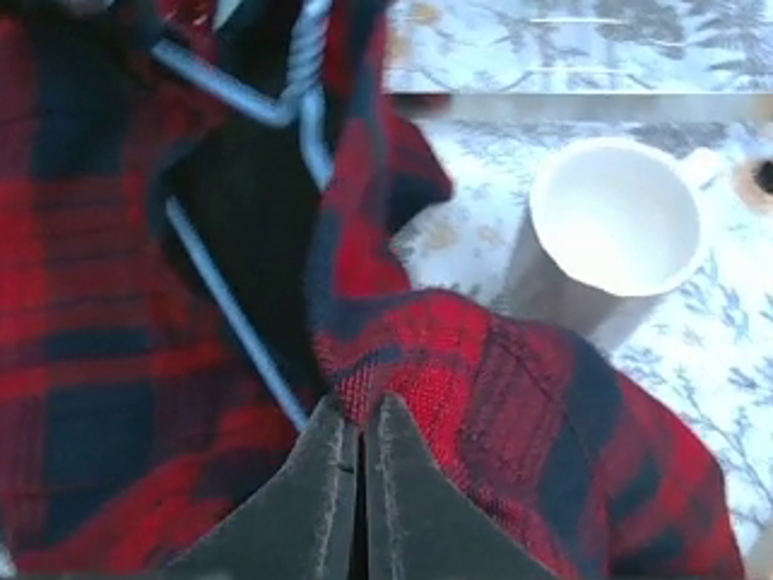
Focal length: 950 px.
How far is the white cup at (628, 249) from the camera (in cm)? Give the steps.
Actual size ≈ 8.0 cm
Edge pixels: (525, 210), (692, 273)
Apparent size = √((692 − 525)² + (273 − 210)²) = 178 px
Depth = focal length × actual size ÷ apparent size = 950 × 8.0 ÷ 178 = 42.7 cm
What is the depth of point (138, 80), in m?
0.37
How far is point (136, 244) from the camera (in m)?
0.39
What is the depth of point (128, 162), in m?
0.39
